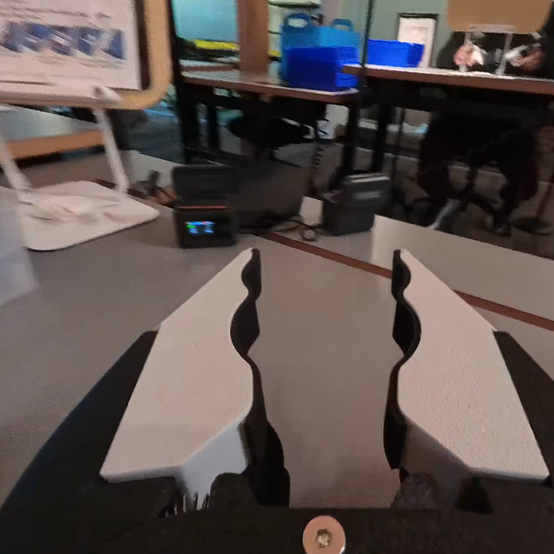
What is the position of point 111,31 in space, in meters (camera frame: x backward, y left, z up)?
(-0.470, 0.188, 0.286)

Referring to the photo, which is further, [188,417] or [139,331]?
[139,331]

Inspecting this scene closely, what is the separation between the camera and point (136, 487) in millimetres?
64

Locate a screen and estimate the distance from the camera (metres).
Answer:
(200, 225), 0.475 metres

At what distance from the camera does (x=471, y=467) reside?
0.058 meters

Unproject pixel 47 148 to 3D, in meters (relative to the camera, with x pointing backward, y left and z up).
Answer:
(-0.795, 0.436, 0.248)

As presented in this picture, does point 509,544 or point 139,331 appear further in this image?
point 139,331

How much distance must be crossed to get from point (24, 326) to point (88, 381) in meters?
0.107

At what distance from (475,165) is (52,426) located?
2.400m

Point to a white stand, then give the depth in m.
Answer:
(79, 207), 0.574 m

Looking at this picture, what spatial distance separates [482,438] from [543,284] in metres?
0.450

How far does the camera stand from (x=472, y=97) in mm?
1398

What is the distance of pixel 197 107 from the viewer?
2.379 m

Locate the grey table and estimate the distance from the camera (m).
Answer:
(31, 320), 0.372 m

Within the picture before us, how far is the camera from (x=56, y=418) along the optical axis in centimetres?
27.8

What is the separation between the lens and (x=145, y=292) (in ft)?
1.340

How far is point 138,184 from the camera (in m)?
0.661

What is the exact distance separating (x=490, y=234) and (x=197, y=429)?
8.310 ft

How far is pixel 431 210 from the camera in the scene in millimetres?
2303
